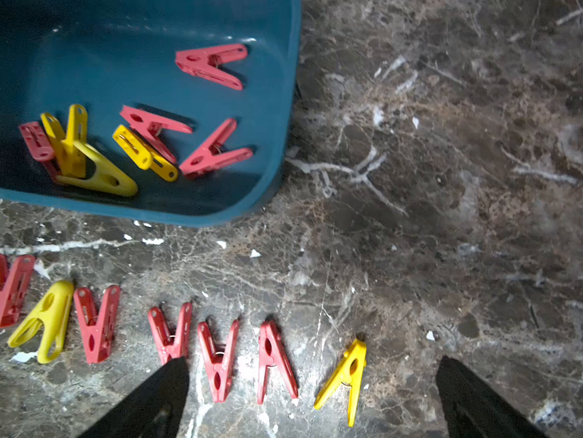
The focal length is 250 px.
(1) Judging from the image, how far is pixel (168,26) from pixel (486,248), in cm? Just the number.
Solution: 31.3
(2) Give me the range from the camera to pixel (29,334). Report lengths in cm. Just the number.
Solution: 22.0
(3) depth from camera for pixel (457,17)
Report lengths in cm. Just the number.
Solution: 20.2
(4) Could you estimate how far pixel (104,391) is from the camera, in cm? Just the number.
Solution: 21.4
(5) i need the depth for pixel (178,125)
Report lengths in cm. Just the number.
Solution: 20.9
